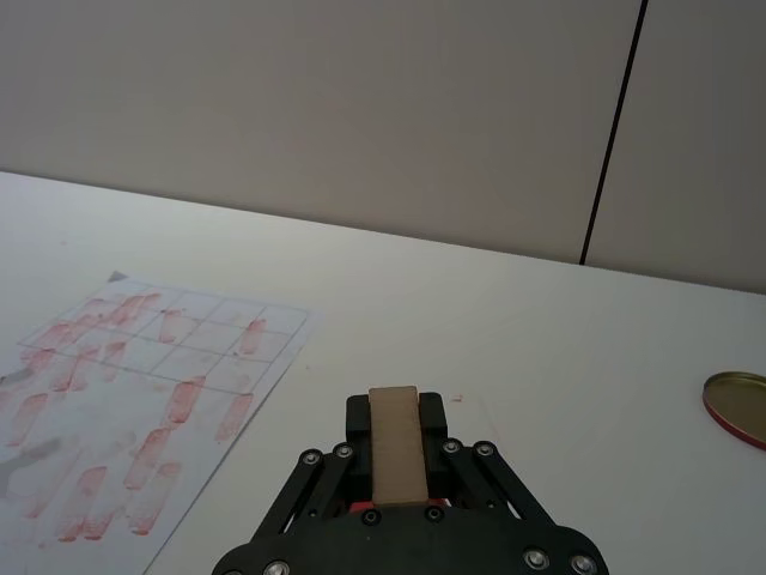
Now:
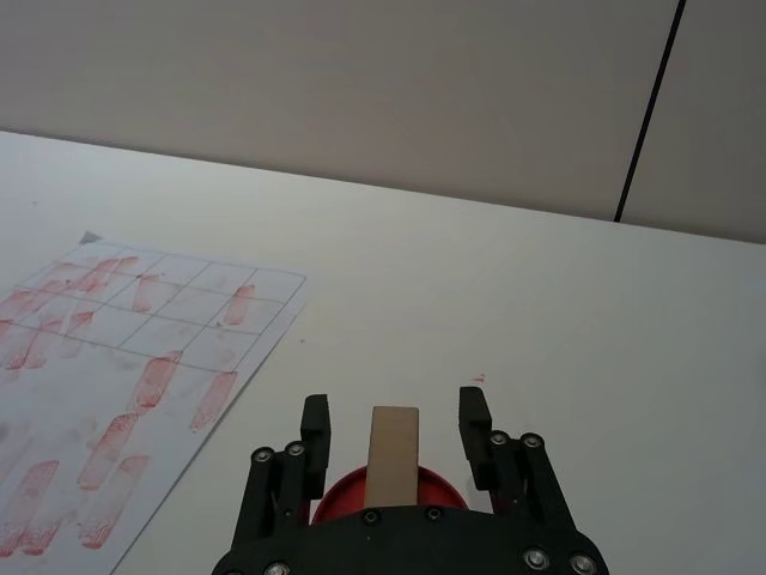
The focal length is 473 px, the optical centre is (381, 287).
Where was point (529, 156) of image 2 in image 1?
[504, 207]
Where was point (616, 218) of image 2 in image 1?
[581, 261]
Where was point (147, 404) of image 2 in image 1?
[178, 420]
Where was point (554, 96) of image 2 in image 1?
[523, 158]
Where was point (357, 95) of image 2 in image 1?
[354, 153]
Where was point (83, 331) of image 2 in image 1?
[117, 359]
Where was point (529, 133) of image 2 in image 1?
[503, 188]
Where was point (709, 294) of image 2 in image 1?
[655, 327]
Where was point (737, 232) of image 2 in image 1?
[682, 274]
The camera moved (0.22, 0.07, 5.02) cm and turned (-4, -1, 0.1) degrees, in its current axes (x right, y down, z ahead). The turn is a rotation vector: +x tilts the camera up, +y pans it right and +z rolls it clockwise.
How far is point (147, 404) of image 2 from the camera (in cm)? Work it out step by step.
Same point in image 1: (178, 420)
Lens distortion: small
With the camera's turn undone = (178, 420) rotated by (4, 1, -0.1) degrees = (191, 385)
Disparity in x = 191 - 147 = 44 px
Pixels from centre = 191 - 381 = -190 px
Depth = (focal length · move right - pixels from centre · move ahead) / disparity = (473 · 0.22 - (-190) · 5.02) / 44 = (104.06 - (-953.8)) / 44 = 1057.86 / 44 = 24.0 cm
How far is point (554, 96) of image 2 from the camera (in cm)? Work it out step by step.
Same point in image 1: (523, 158)
Lens distortion: small
With the camera's turn undone = (523, 158) rotated by (4, 1, -0.1) degrees = (535, 121)
Disparity in y = 121 - 96 = 25 px
Pixels from centre = 121 - 287 = -166 px
Depth = (focal length · move down - pixels from centre · move ahead) / disparity = (473 · 0.07 - (-166) · 5.02) / 25 = (33.11 - (-833.32)) / 25 = 866.43 / 25 = 34.7 cm
